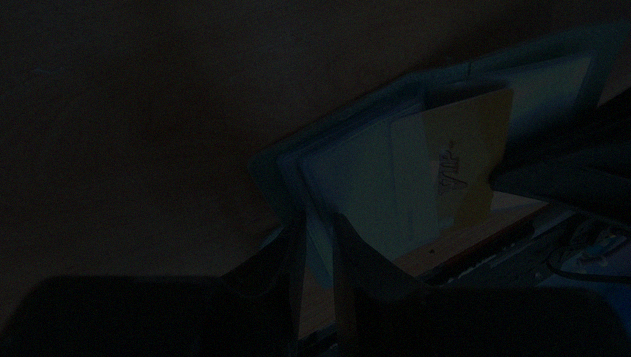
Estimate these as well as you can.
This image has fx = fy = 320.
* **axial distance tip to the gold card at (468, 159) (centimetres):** 2
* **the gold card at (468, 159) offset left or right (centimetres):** right by 7
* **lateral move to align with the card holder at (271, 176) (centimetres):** left by 2
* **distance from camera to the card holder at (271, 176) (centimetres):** 13
